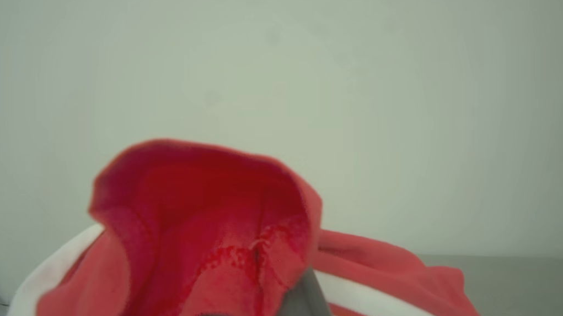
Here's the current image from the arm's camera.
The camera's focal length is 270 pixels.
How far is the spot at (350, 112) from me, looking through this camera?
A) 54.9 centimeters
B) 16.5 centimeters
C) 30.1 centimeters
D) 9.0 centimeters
A
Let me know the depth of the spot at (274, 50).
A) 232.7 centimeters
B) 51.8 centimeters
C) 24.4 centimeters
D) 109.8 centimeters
B
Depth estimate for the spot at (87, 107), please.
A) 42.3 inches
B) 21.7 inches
B
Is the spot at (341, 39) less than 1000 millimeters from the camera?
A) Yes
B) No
A
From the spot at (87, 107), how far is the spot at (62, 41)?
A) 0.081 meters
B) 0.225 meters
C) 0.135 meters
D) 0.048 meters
C
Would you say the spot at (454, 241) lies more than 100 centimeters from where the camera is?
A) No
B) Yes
A
